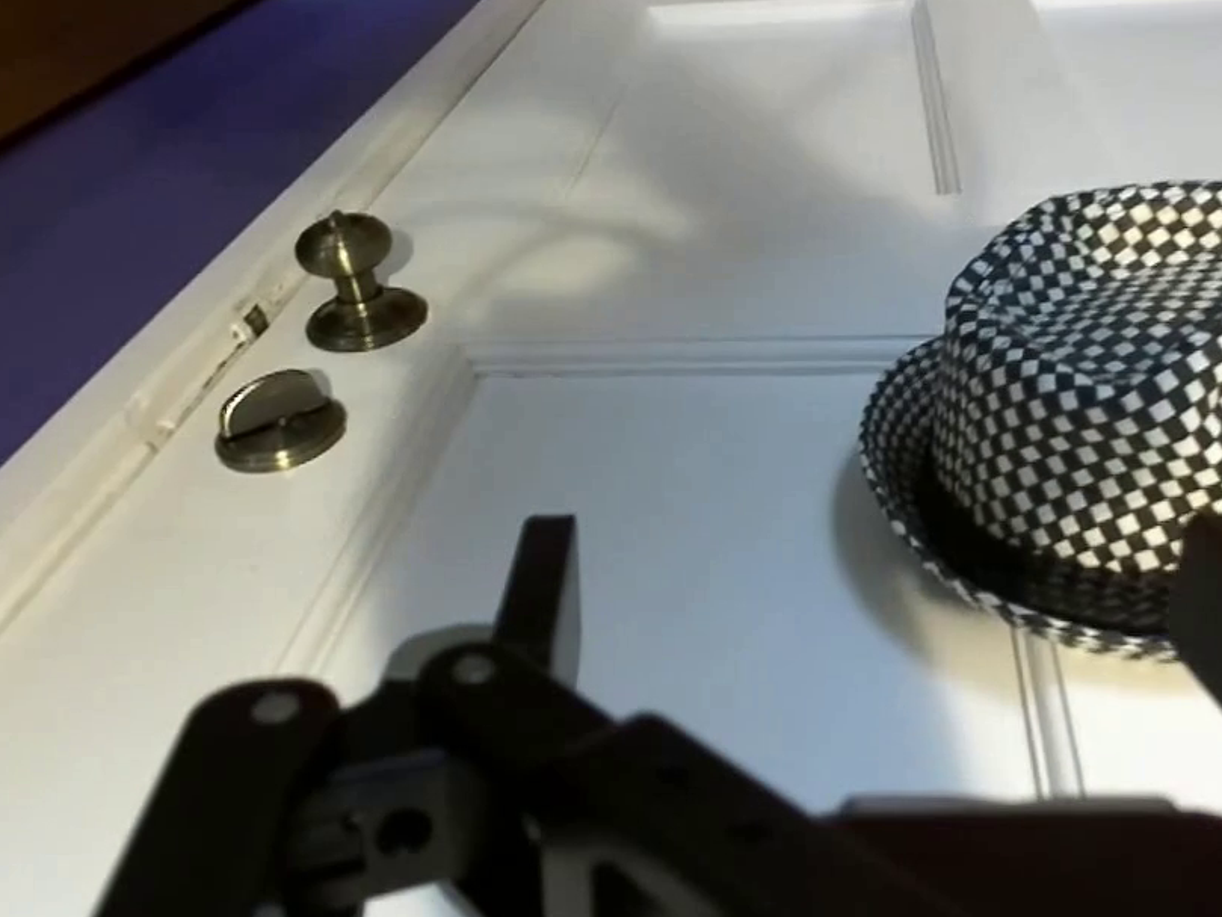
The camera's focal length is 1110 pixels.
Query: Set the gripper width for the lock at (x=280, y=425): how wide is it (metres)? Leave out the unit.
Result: 0.061
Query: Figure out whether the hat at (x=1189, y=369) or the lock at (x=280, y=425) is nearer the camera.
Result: hat
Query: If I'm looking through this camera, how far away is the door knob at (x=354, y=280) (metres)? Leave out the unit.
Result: 0.616
